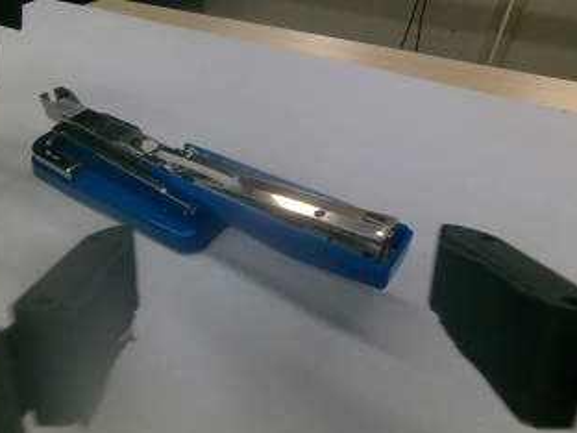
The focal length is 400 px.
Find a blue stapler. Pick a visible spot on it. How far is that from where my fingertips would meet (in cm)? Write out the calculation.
Where the fingertips would meet: pixel (279, 244), depth ≈ 11.2 cm
Blue stapler: pixel (178, 191), depth ≈ 18.3 cm
Ahead = object depth − fingertip depth = 18.3 − 11.2 = 7.1 cm
Right of the fingertips ≈ -4.0 cm
Down from the fingertips ≈ -2.0 cm
Straight-line distance = √(ahead² + right² + down²) = √(7.1² + (-4.0)² + (-2.0)²) = 8.4 cm
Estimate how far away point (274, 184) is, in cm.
16.6
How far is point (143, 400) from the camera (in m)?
0.139
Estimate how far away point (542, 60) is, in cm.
115.4
